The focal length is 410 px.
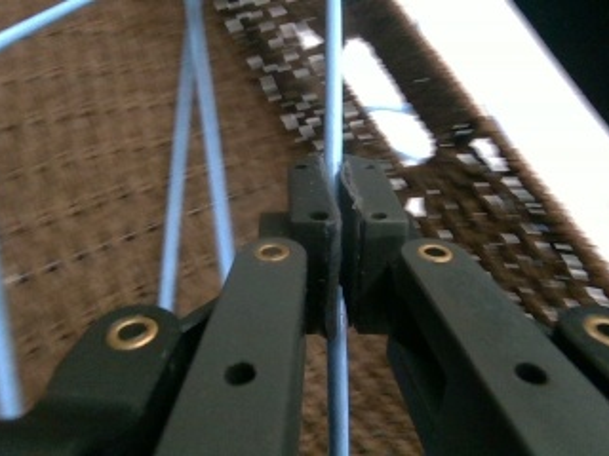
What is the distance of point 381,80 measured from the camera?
0.37 metres

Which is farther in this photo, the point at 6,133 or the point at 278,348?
the point at 6,133

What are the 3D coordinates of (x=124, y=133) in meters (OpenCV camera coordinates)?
(-0.095, -0.050, 0.218)

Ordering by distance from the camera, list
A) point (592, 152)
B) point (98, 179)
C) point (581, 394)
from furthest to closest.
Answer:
point (592, 152)
point (98, 179)
point (581, 394)

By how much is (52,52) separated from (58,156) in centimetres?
6.6

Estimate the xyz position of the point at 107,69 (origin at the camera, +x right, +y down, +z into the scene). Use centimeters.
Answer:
(-11.0, -8.9, 23.0)

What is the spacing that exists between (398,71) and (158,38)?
15.2cm

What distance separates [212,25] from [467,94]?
0.18 metres

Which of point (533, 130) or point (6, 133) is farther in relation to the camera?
point (533, 130)

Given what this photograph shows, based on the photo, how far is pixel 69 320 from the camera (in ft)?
0.56

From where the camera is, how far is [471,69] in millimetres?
464

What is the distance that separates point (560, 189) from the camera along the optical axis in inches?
17.47

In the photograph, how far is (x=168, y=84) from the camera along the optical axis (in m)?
0.24

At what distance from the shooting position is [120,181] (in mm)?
206

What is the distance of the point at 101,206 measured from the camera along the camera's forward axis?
0.644ft

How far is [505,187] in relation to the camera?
19.0 centimetres

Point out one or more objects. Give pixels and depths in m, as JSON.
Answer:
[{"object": "basket floor", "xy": [71, 190], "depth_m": 0.192}]

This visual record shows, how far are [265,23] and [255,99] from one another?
0.05 m
